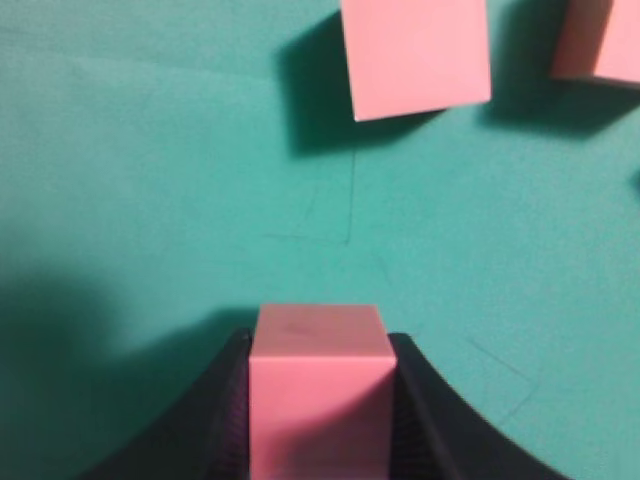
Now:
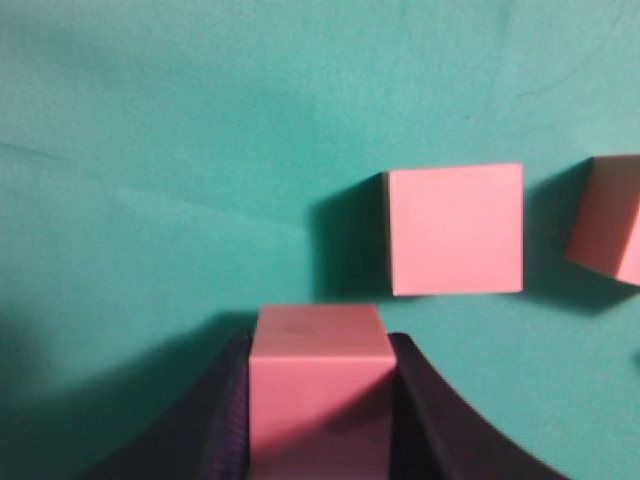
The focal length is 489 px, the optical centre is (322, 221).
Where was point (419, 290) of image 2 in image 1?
[381, 113]
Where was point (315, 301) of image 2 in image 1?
[292, 155]
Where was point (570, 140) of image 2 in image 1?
out of view
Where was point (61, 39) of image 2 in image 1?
out of view
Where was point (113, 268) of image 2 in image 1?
[90, 141]
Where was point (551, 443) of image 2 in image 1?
[545, 277]
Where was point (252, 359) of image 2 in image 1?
on the gripper
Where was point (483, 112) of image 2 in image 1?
out of view
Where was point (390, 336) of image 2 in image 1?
on the gripper
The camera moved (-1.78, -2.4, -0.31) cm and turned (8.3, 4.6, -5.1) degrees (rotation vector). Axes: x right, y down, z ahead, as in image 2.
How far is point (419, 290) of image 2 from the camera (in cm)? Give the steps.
Same point in image 1: (381, 113)
Lens distortion: small
With the camera's turn undone = (381, 113) rotated by (-8.3, -4.6, 5.1) degrees = (347, 190)
Parallax in y = 190 − 290 = -100 px
Pixels from centre = 190 − 221 = -31 px
Depth = (focal length × move down − pixels from centre × move ahead) / parallax = (489 × (-2.4) − (-31) × (-0.31)) / (-100) = (-1173.6 − 9.61) / (-100) = -1183.21 / (-100) = 11.8 cm
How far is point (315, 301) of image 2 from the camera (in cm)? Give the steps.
Same point in image 1: (292, 155)
Lens distortion: small
With the camera's turn undone = (292, 155) rotated by (-8.3, -4.6, 5.1) degrees = (256, 222)
Parallax in y = 222 − 301 = -79 px
Pixels from centre = 222 − 221 = 1 px
Depth = (focal length × move down − pixels from centre × move ahead) / parallax = (489 × (-2.4) − 1 × (-0.31)) / (-79) = (-1173.6 − (-0.31)) / (-79) = -1173.29 / (-79) = 14.9 cm
